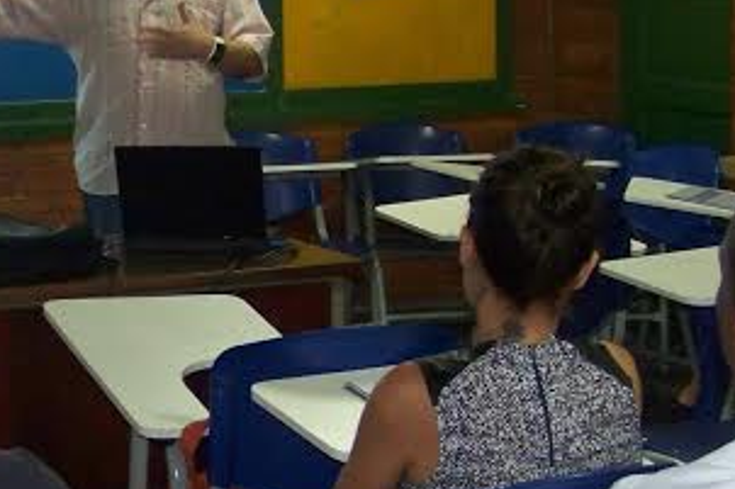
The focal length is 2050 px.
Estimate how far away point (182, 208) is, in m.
4.92
